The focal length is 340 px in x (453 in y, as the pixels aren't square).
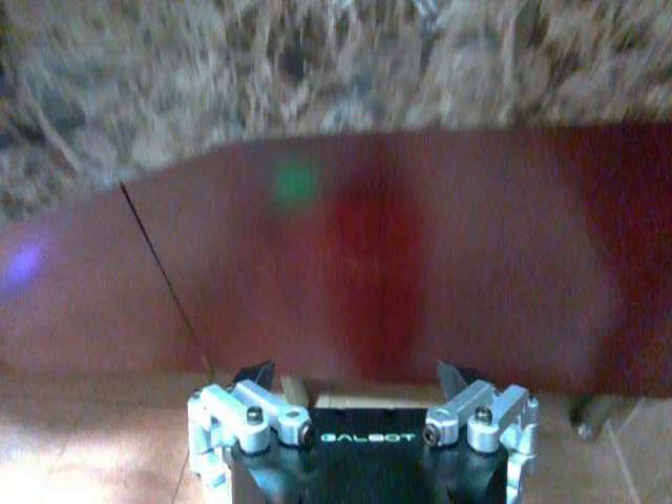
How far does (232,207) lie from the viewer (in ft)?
1.357

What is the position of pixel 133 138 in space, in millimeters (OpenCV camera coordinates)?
(-166, -74, 276)

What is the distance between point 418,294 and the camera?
0.458 metres

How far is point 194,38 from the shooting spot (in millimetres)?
258

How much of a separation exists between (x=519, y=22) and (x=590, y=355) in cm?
40.8

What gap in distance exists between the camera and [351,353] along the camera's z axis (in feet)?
1.777

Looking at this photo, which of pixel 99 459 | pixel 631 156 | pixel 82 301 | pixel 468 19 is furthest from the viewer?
pixel 99 459

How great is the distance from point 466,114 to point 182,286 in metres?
0.415

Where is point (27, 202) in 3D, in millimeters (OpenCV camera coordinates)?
(-244, -34, 267)

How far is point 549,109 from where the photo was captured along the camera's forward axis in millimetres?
268

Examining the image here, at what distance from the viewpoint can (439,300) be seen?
460mm

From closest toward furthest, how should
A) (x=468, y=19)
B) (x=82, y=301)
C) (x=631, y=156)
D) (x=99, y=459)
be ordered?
(x=468, y=19) → (x=631, y=156) → (x=82, y=301) → (x=99, y=459)

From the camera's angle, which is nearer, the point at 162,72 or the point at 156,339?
the point at 162,72

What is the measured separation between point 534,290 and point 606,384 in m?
0.211

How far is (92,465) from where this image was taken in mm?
740

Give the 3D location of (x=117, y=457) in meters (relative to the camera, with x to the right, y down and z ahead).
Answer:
(-0.486, 0.327, 0.746)

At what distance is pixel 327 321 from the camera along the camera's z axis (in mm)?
507

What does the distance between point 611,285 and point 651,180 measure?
0.375 feet

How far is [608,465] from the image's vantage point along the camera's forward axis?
2.091 ft

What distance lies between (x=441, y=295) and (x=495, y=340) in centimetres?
10.8

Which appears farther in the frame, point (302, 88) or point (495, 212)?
point (495, 212)

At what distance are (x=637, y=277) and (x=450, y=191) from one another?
9.81 inches

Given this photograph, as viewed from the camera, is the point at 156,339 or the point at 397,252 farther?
the point at 156,339
